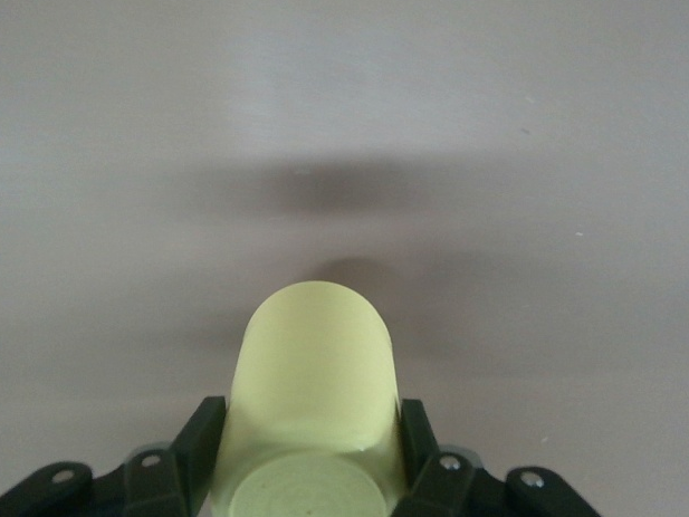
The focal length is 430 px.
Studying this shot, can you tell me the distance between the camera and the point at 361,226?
249 mm

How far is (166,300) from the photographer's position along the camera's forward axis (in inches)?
10.19

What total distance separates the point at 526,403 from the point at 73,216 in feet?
0.980

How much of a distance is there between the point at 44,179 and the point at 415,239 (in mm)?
214

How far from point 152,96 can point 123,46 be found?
28 millimetres

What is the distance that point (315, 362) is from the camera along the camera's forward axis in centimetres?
13.7

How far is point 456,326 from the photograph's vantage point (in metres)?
0.263

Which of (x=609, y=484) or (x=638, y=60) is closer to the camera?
(x=638, y=60)

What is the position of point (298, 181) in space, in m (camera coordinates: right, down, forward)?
(-0.026, -0.043, 0.243)

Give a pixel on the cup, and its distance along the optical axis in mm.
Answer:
(315,371), 133 mm

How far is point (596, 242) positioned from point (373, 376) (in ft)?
0.601

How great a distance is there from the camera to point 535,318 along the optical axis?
262 mm

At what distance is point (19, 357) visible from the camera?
0.876ft

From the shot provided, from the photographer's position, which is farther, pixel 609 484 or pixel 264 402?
pixel 609 484

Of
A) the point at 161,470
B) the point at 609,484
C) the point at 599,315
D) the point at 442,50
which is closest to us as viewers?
the point at 161,470

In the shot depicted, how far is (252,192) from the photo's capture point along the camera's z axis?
0.244 metres

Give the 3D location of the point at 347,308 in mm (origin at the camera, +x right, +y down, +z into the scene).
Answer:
(1, 20, 170)

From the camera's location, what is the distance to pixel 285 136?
0.778 ft
